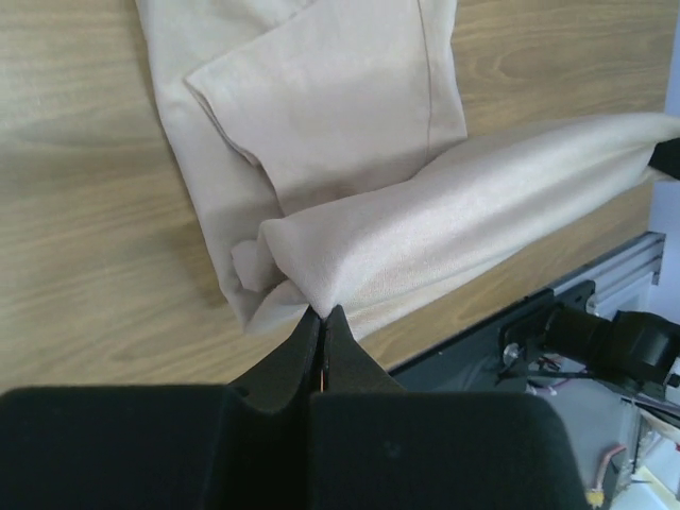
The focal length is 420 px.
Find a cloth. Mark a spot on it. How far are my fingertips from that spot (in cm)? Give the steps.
Where the fingertips would meet: pixel (324, 312), depth ~ 14.9 cm
Cloth: pixel (312, 114), depth ~ 29.3 cm
Forward = object depth - fingertip depth = 29.3 - 14.9 = 14.4 cm
Right of the fingertips ~ -1.5 cm
Down from the fingertips ~ -12.2 cm
Distance = sqrt(forward**2 + right**2 + down**2) = sqrt(14.4**2 + (-1.5)**2 + (-12.2)**2) = 18.9 cm
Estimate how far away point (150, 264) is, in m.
0.26
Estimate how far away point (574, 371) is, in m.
0.54
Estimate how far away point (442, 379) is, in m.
0.45
